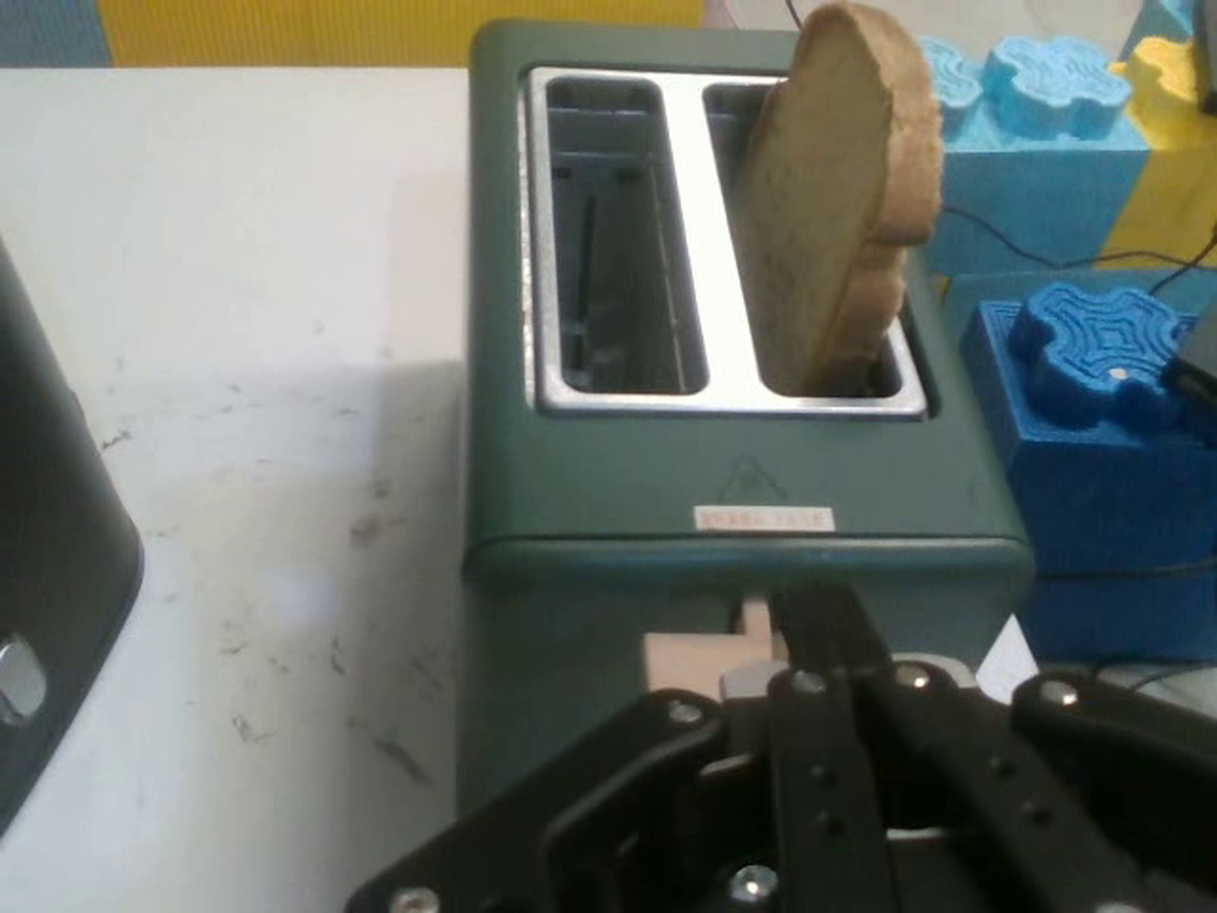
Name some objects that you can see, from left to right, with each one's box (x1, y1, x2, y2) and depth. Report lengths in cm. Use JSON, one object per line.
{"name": "green toaster", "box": [458, 23, 1033, 808], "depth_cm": 25.3}
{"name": "bread slice", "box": [730, 2, 943, 396], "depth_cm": 29.1}
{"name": "light blue toy block", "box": [922, 36, 1149, 276], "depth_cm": 108.8}
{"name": "dark blue toy block", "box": [962, 283, 1217, 662], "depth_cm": 89.9}
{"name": "yellow toy block", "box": [1103, 38, 1217, 259], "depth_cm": 117.0}

